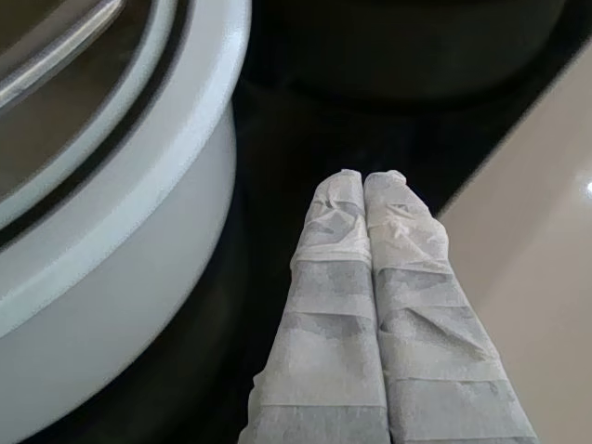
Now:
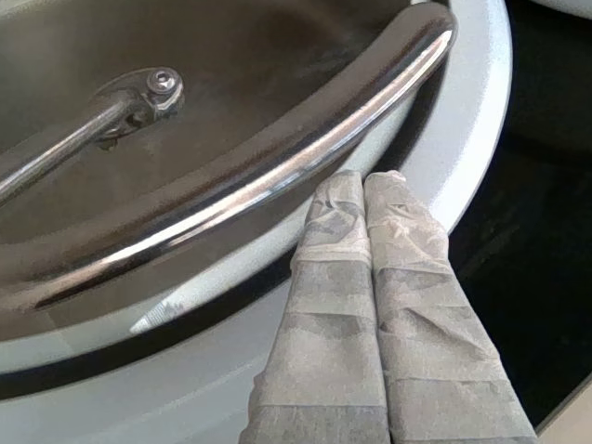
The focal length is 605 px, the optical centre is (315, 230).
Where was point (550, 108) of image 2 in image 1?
[348, 63]
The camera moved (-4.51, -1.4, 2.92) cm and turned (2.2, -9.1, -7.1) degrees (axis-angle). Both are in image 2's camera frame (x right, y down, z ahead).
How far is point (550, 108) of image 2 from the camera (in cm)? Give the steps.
Same point in image 1: (348, 63)
Lens distortion: small
With the camera's turn undone = (348, 63) rotated by (-2.2, 9.1, 7.1) degrees = (464, 95)
Parallax in x = 464 - 550 = -86 px
Pixels from centre = 464 - 315 = 149 px
Depth = (focal length · move right - pixels from centre · move ahead) / parallax = (605 · (-4.51) - 149 · 2.92) / (-86) = (-2728.55 - 435.08) / (-86) = -3163.63 / (-86) = 36.8 cm
